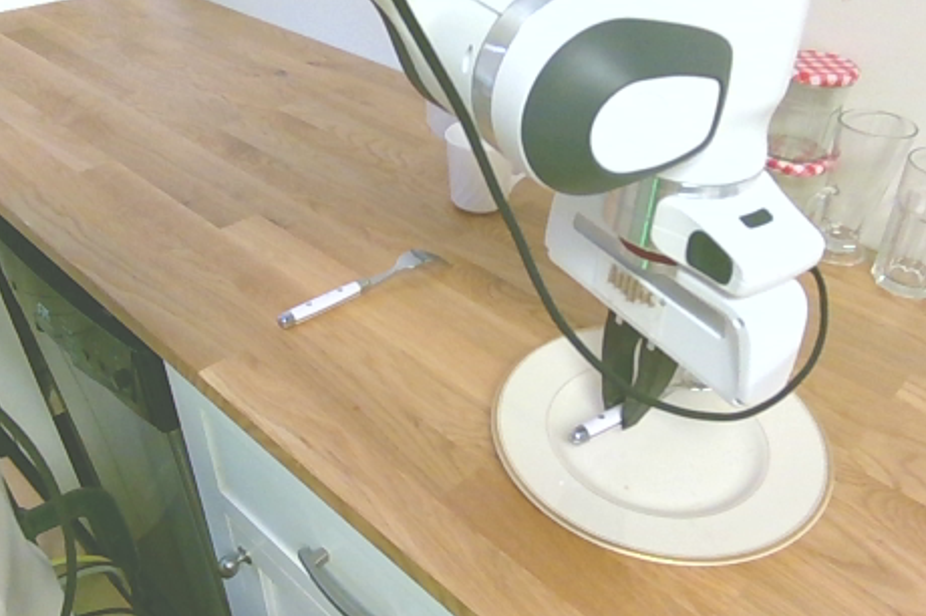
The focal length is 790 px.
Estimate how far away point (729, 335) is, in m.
0.46
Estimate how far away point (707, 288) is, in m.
0.45
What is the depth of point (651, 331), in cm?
51.5
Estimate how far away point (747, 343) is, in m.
0.44
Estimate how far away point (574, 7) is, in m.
0.35
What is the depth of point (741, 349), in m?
0.45
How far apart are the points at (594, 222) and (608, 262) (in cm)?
2.9
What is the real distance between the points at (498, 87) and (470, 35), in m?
0.04
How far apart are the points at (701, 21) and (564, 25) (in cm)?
6.5
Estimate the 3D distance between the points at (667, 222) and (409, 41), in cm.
17.2
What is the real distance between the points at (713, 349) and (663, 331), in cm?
4.1
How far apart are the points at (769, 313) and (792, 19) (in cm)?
14.7
